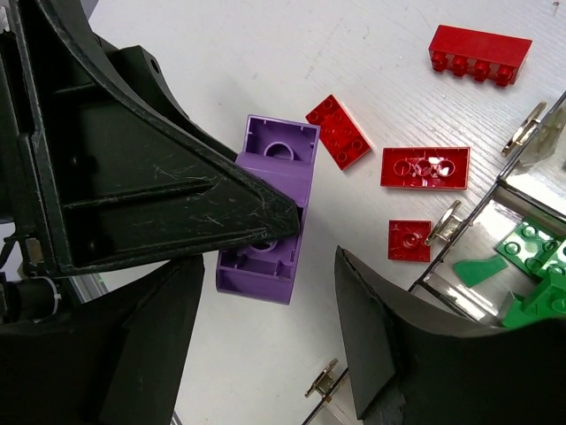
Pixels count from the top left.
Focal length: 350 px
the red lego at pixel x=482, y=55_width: 3.2 cm
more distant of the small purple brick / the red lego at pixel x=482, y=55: the red lego
